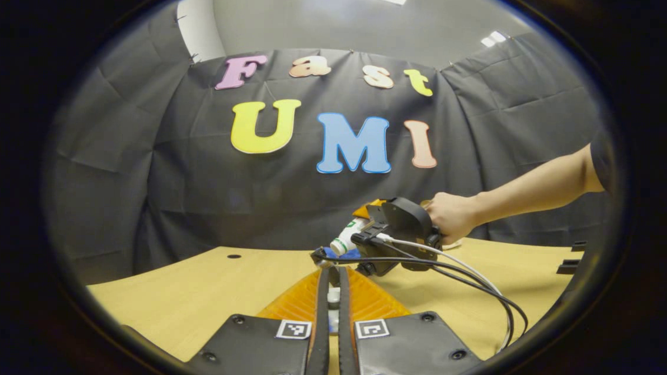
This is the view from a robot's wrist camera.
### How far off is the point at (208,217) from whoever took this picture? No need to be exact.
79cm.

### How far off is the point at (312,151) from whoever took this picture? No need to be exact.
85cm.

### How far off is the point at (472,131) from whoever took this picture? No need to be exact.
86cm.

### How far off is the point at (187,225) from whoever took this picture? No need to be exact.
76cm.

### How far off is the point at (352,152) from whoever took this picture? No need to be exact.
87cm.

